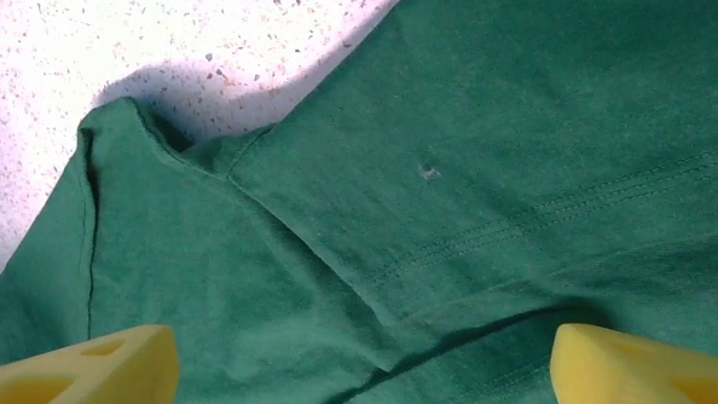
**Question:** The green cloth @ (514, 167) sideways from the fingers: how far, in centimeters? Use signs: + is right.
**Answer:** 5.3

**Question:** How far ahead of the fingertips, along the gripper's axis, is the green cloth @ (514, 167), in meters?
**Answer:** 0.080

